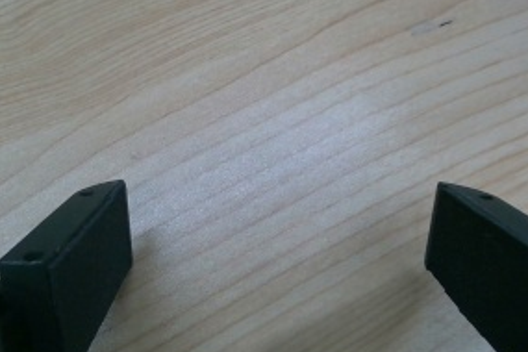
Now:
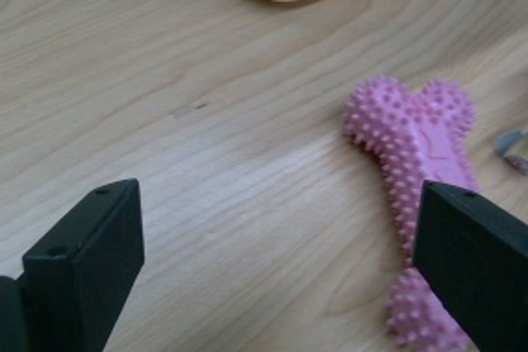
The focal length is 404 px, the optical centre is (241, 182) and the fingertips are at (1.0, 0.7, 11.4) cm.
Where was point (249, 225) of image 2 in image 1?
out of view
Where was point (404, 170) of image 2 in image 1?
out of view
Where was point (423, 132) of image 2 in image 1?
out of view
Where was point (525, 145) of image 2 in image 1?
out of view
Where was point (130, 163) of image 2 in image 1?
[361, 88]
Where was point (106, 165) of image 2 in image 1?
[331, 87]
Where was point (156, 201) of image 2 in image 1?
[403, 138]
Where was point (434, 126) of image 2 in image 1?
out of view
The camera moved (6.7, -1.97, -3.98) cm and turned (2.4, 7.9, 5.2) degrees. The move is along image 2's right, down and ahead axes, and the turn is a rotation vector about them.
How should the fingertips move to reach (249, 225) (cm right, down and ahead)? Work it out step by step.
Match in image 1: out of view, so can't triangulate
Depth by eye ≈ 16.9 cm
Right of the camera = (x - centre x) × depth / focal length = (249 - 241) × 16.9 / 404 = 0.3 cm
Down from the camera = (y - centre y) × depth / focal length = (225 - 182) × 16.9 / 404 = 1.8 cm
Offset = (right, down, depth) - fingertips = (0.3, 1.8, 16.9) - (1.0, 0.7, 11.4) = (-0.7, 1.1, 5.5) cm
Would the fingertips close on that exact spot? no
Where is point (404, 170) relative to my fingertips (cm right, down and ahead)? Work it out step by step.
Match in image 1: out of view, so can't triangulate
Depth by eye ≈ 16.5 cm
Right of the camera = (x - centre x) × depth / focal length = (404 - 241) × 16.5 / 404 = 6.7 cm
Down from the camera = (y - centre y) × depth / focal length = (170 - 182) × 16.5 / 404 = -0.5 cm
Offset = (right, down, depth) - fingertips = (6.7, -0.5, 16.5) - (1.0, 0.7, 11.4) = (5.7, -1.2, 5.1) cm
Would the fingertips close on that exact spot? no
